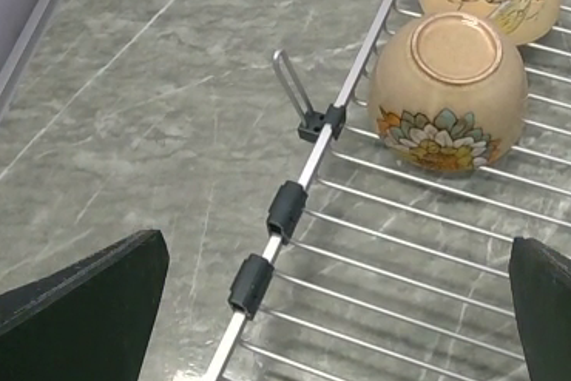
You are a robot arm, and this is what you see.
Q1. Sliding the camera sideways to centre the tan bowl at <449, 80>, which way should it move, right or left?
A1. right

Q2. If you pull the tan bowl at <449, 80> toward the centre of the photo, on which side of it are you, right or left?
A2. left

